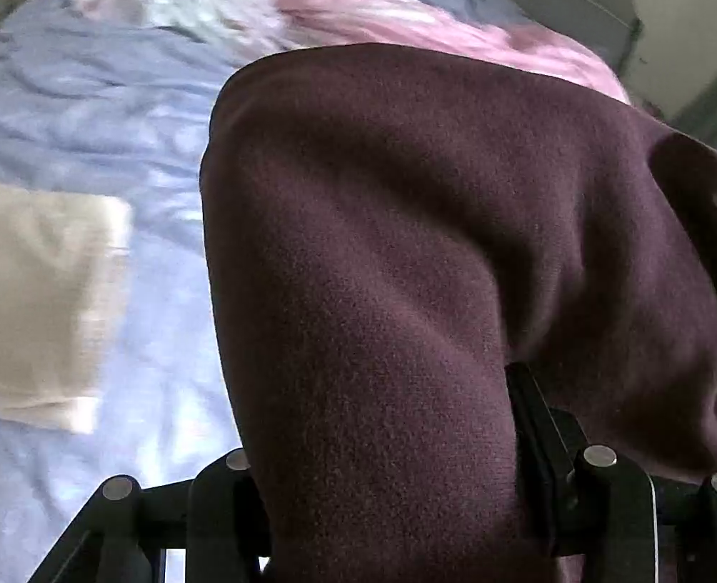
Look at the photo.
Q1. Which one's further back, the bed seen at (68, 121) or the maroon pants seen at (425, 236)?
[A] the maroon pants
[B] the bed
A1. B

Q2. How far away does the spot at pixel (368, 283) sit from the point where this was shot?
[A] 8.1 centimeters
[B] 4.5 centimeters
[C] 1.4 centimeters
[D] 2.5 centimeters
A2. A

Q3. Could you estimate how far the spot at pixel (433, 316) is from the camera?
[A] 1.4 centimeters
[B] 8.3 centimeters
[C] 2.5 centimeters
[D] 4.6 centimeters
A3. B

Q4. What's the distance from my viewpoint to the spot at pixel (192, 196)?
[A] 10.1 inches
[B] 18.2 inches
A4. B

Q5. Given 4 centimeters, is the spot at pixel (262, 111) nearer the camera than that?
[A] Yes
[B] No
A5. B

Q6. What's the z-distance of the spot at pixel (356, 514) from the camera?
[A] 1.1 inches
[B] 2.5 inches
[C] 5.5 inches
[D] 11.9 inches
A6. B

